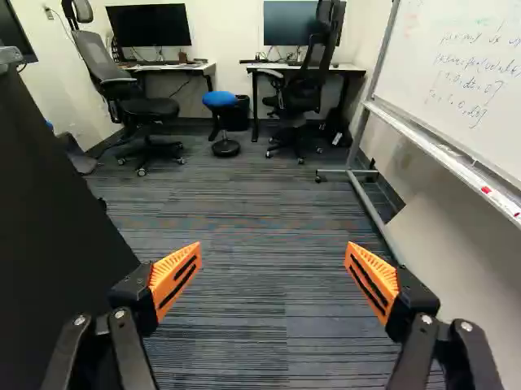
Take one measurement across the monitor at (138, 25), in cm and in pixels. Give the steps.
Real size ≈ 79.7 cm
Edge pixels: (112, 27), (187, 24)
Apparent size = √((187 − 112)² + (27 − 24)²) = 75 px
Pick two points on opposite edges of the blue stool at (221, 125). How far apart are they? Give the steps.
Real size ≈ 61.3 cm
Edge pixels: (219, 91), (223, 156)
Apparent size = √((223 − 219)² + (156 − 91)²) = 65 px
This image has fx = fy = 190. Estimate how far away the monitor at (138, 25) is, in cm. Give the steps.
Depth = focal length × real size / apparent size = 190 × 79.7 / 75 = 201.9 cm
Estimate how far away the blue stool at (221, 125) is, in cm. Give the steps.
Depth = focal length × real size / apparent size = 190 × 61.3 / 65 = 179.2 cm
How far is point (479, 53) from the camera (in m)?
0.622
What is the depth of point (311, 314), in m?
0.940
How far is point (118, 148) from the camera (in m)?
2.237
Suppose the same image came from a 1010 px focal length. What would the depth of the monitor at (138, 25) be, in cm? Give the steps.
Depth = focal length × real size / apparent size = 1010 × 79.7 / 75 = 1073.3 cm
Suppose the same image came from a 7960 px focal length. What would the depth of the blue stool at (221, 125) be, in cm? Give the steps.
Depth = focal length × real size / apparent size = 7960 × 61.3 / 65 = 7506.9 cm
